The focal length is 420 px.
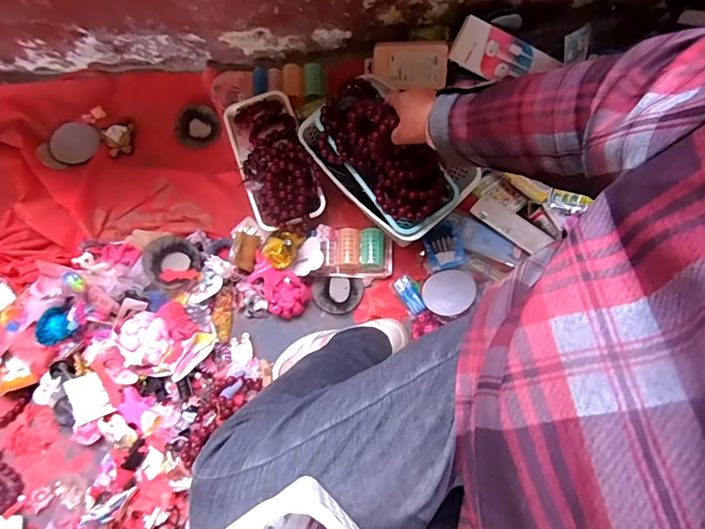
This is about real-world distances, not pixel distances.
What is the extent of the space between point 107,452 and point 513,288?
74.2 centimetres

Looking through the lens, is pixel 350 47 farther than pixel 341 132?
Yes

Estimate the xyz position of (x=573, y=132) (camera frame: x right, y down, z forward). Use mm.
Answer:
(193, -115, 368)

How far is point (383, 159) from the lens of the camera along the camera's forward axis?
637 mm

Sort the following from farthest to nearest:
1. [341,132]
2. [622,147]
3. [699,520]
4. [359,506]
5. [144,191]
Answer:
[144,191], [341,132], [359,506], [622,147], [699,520]

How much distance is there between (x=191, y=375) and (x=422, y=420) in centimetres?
54.6

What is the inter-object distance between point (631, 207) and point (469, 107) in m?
0.293

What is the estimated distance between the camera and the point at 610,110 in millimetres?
276

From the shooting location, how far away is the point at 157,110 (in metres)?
0.891

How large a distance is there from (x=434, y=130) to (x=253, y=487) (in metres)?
0.410

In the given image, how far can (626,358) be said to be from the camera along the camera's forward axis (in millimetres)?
187

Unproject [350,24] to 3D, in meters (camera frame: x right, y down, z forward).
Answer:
(-0.004, -0.462, 0.811)

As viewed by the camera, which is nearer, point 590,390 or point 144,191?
point 590,390

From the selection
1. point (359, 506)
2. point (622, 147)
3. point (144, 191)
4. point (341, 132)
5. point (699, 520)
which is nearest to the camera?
point (699, 520)

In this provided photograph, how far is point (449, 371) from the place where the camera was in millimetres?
348

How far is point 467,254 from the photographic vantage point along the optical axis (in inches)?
30.62

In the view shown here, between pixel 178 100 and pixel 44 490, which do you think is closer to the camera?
pixel 44 490

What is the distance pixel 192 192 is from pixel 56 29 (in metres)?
0.382

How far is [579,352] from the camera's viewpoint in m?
0.196

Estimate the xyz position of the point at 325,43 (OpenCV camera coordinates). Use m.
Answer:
(-0.054, -0.449, 0.856)

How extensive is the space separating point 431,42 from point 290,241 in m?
0.452

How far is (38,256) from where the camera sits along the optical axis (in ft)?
2.577

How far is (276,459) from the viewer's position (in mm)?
326
